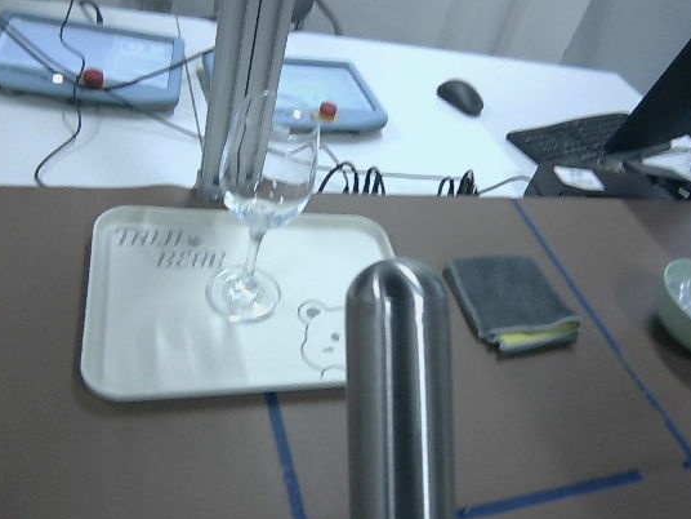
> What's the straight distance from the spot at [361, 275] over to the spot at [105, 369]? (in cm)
41.6 centimetres.
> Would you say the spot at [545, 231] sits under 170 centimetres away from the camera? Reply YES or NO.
YES.
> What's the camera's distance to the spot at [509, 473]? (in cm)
51.2 centimetres.
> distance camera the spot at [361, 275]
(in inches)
5.2 inches.
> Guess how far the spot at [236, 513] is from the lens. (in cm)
43.3 centimetres.
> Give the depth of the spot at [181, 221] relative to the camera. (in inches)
24.9 inches.
